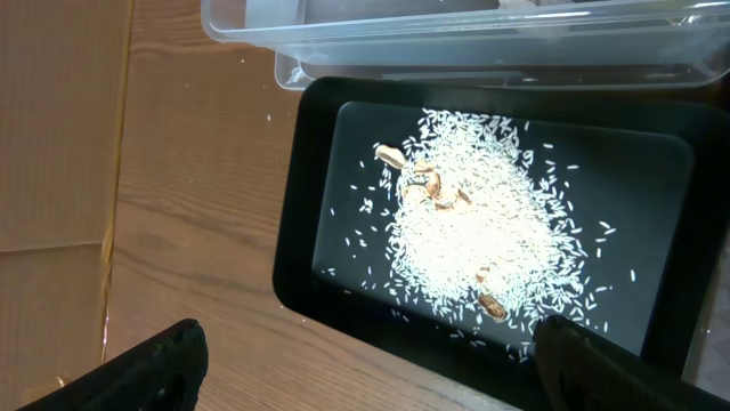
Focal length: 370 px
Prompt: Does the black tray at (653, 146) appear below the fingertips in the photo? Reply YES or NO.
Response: NO

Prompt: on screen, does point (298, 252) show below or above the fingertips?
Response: above

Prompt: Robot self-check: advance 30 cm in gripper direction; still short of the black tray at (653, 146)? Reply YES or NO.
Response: NO

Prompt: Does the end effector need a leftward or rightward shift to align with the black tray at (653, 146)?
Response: right

